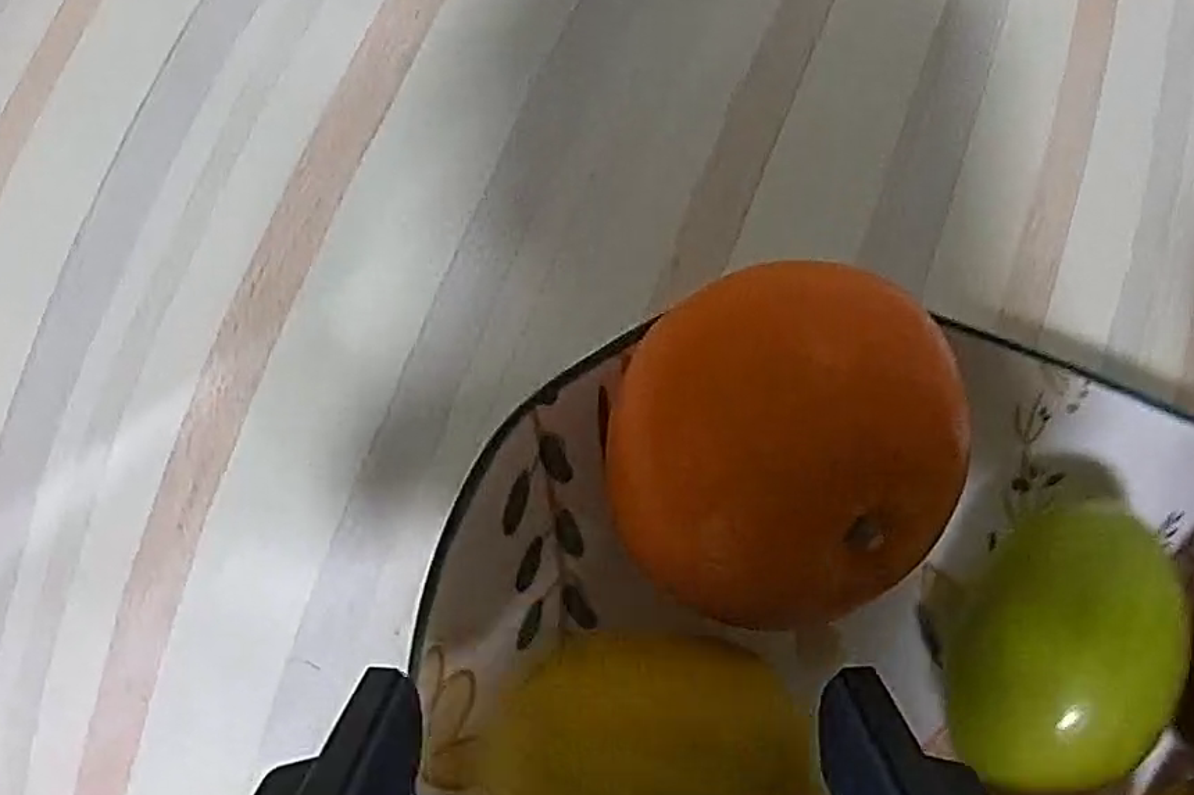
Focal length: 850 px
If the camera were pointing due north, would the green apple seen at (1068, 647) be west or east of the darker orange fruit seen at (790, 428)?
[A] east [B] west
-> A
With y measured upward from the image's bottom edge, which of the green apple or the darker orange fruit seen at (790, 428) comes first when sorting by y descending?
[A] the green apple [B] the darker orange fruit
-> B
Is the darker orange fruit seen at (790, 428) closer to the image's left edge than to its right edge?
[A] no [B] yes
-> A
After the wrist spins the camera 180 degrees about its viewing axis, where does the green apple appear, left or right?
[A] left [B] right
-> A
